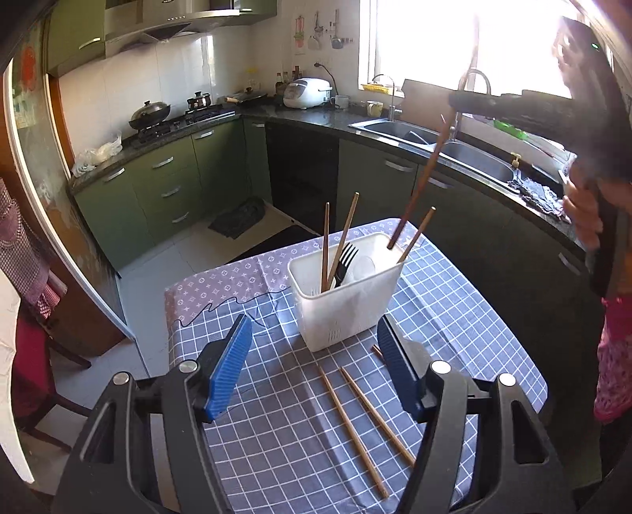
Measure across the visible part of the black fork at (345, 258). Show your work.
Physical size ≈ 5.2 cm
Edges: (334, 280), (353, 245)
Size in pixels = √((353 − 334)² + (280 − 245)²) = 40 px
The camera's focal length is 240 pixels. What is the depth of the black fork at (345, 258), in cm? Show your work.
Distance = focal length × physical size ÷ size in pixels = 240 × 5.2 ÷ 40 = 31.2 cm
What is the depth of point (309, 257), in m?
0.297
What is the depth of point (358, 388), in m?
0.315
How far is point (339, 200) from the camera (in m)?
1.253
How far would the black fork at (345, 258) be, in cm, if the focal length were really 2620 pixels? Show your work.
Distance = focal length × physical size ÷ size in pixels = 2620 × 5.2 ÷ 40 = 340.6 cm
